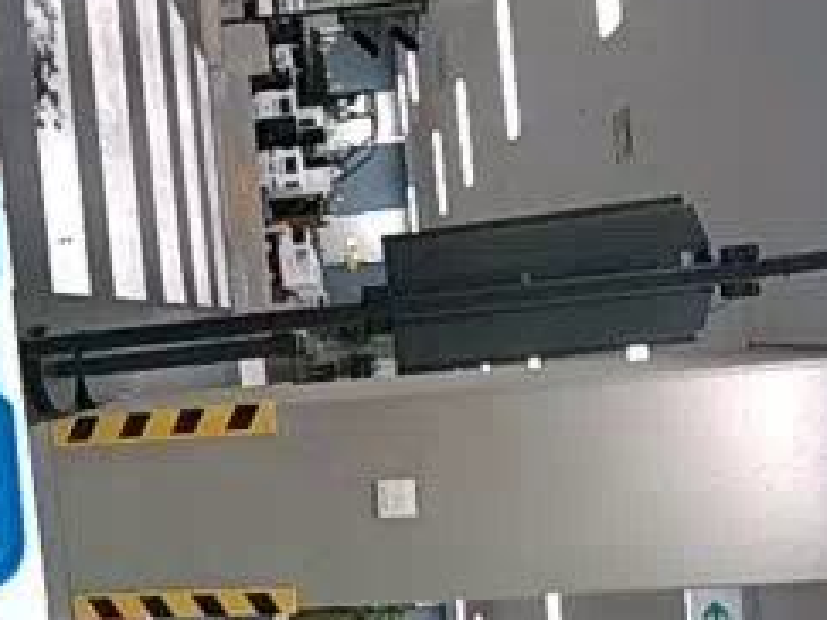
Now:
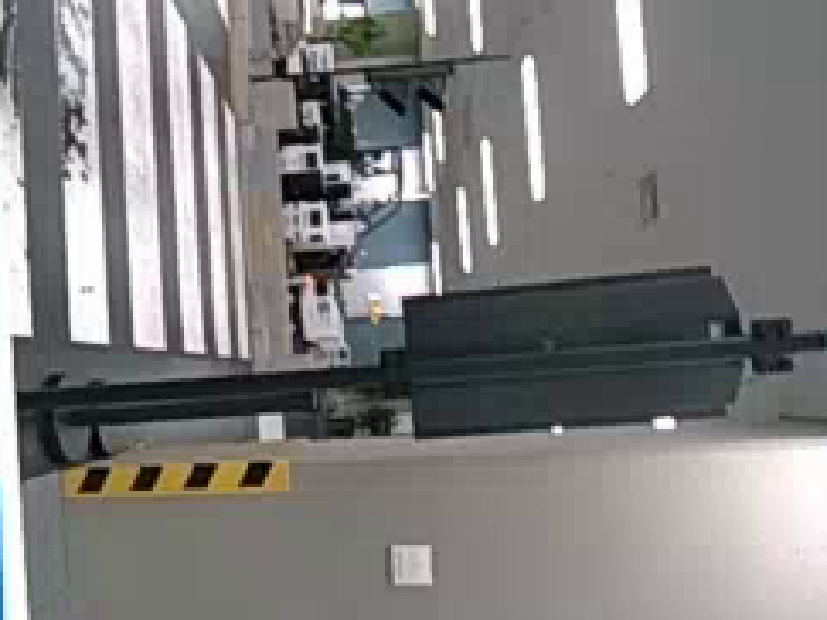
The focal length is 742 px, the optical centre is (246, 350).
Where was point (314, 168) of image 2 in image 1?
[288, 114]
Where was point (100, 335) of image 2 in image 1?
[81, 286]
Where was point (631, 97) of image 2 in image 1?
[604, 30]
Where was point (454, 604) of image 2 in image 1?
[438, 535]
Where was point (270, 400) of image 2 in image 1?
[252, 344]
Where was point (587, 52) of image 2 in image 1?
out of view
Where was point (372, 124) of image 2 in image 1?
[345, 67]
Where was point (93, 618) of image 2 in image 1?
[88, 563]
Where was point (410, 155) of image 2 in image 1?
[384, 97]
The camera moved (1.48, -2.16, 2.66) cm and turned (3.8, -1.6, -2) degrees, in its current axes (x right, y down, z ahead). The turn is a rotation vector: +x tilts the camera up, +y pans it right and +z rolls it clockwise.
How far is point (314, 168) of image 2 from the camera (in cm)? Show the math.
Same point in image 1: (288, 114)
Lens distortion: small
With the camera's turn undone = (288, 114) rotated by (-3.8, 1.6, 2) degrees = (315, 169)
Shift in x = 315 - 314 = 1 px, too small to triangulate
Depth by eye: about 821.7 cm
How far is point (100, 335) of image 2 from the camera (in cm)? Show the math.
Same point in image 1: (81, 286)
Lens distortion: small
With the camera's turn undone = (81, 286) rotated by (-3.8, 1.6, 2) degrees = (105, 330)
Shift in x = 105 - 100 = 5 px, too small to triangulate
Depth by eye: about 303.9 cm
